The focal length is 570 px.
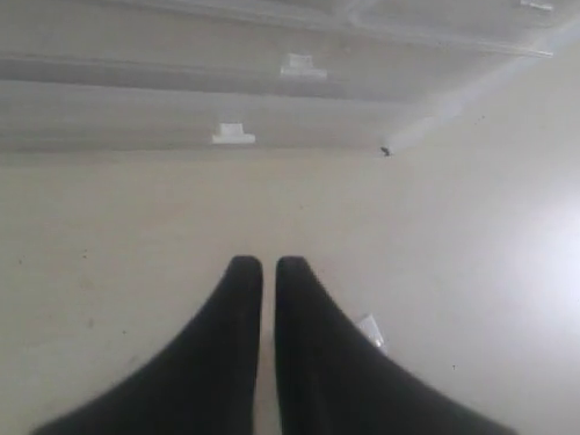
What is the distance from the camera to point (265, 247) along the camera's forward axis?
358mm

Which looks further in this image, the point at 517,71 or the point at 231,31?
the point at 517,71

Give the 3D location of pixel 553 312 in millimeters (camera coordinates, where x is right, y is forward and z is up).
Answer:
(222, 496, -79)

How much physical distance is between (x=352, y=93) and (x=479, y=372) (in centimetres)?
22.9

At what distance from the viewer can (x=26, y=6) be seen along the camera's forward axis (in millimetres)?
177

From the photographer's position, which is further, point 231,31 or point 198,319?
point 231,31

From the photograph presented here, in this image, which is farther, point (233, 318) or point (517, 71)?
point (517, 71)

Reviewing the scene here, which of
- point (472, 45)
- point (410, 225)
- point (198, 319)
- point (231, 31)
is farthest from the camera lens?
point (410, 225)

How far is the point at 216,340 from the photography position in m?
0.08

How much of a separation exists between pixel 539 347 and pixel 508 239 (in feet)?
0.29

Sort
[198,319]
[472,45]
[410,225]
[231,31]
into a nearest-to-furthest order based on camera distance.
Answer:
1. [198,319]
2. [231,31]
3. [472,45]
4. [410,225]

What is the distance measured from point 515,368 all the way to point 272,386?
0.707 feet

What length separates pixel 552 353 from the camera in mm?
477

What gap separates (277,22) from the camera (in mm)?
225

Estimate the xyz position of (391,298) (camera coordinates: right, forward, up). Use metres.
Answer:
(0.070, 0.400, -0.055)

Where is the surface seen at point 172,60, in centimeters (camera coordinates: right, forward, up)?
(-4.9, 23.2, 6.5)

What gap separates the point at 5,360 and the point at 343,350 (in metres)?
0.23

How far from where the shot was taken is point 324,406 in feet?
0.21

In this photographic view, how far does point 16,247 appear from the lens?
27.9 centimetres

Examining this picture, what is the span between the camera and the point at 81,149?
0.31 m

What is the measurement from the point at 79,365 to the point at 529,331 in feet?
1.15

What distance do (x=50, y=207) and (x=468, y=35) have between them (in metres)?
0.23

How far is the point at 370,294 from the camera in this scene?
39.0cm
